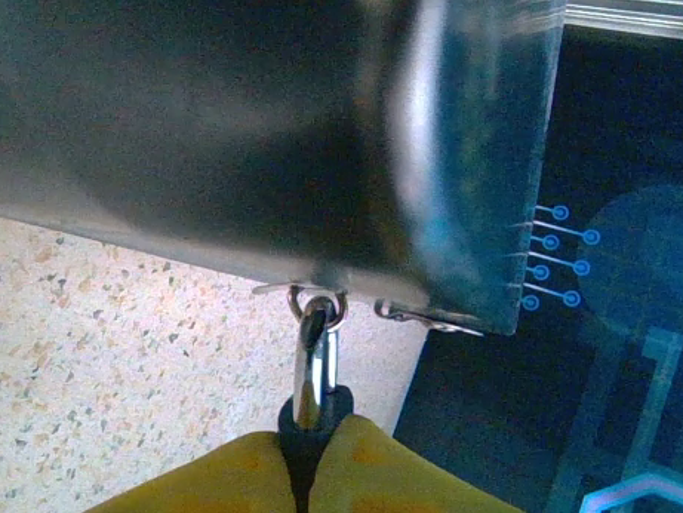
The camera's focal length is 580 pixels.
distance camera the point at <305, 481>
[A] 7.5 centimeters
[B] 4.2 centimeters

[A] 7.5 centimeters

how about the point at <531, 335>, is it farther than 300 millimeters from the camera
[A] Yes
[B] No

[A] Yes

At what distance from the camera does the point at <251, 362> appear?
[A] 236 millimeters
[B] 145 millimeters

[A] 236 millimeters

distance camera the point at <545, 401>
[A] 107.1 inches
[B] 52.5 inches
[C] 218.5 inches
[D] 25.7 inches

[D] 25.7 inches

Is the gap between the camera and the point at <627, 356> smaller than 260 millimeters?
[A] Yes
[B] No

[B] No

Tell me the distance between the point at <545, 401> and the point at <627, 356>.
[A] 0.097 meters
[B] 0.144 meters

[A] 0.097 meters

